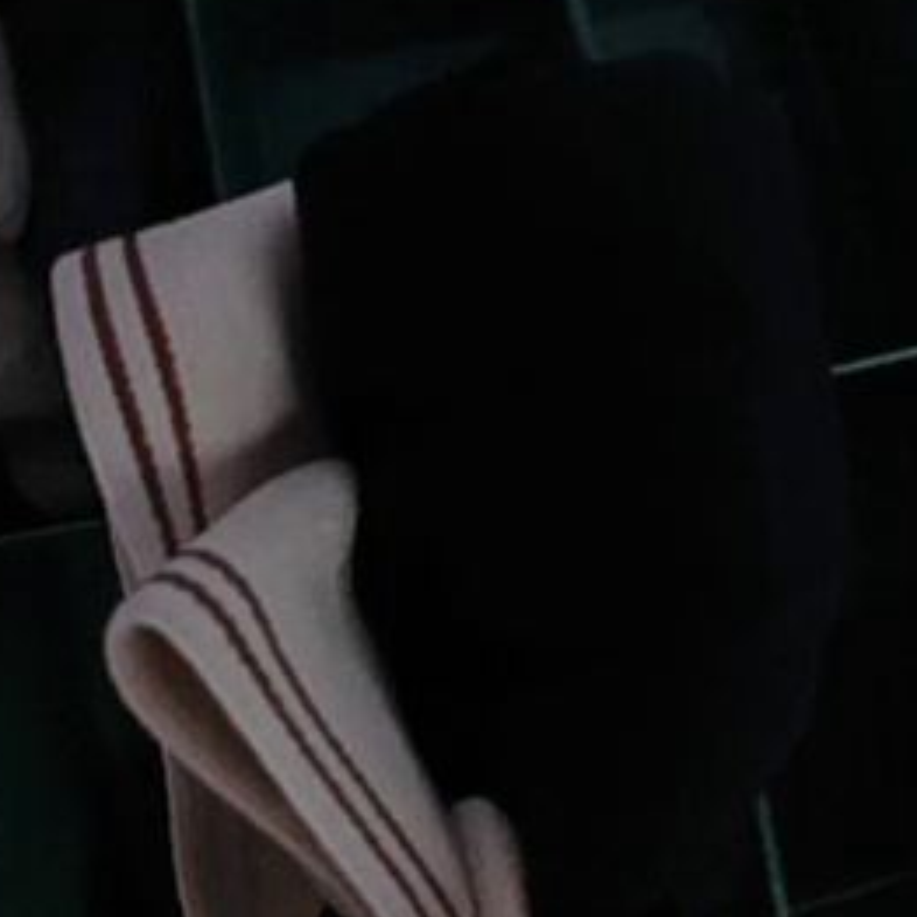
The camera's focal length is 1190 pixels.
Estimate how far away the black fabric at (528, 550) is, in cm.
9.1
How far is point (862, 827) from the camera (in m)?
0.222
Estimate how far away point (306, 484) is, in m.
0.091
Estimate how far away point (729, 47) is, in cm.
24.1
